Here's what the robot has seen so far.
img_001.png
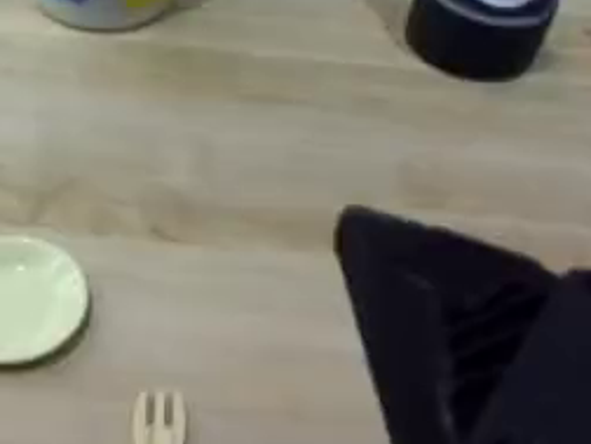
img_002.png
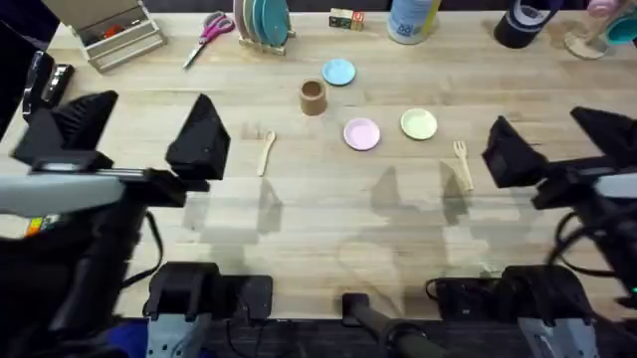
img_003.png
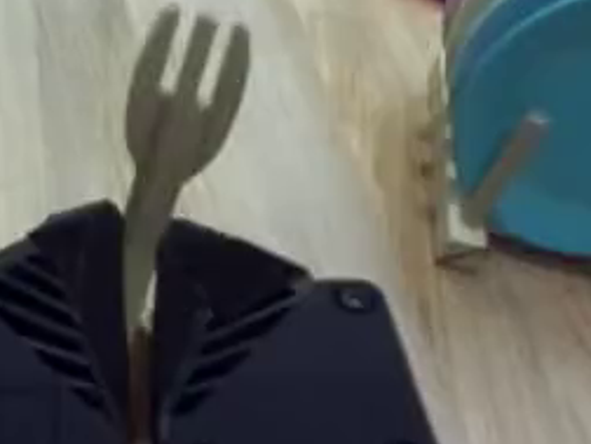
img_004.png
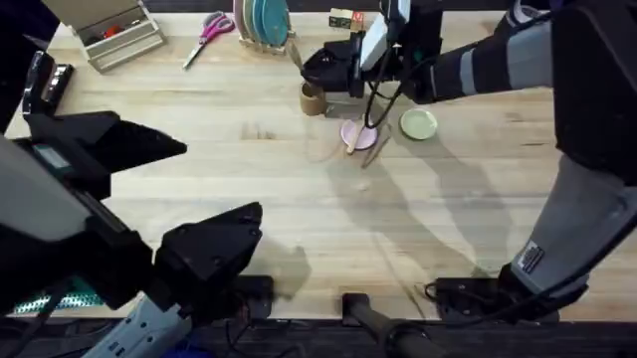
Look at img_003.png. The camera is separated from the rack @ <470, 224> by 36 cm.
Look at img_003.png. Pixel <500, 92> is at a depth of 33 cm.
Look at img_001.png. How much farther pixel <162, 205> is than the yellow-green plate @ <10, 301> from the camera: 7 cm.
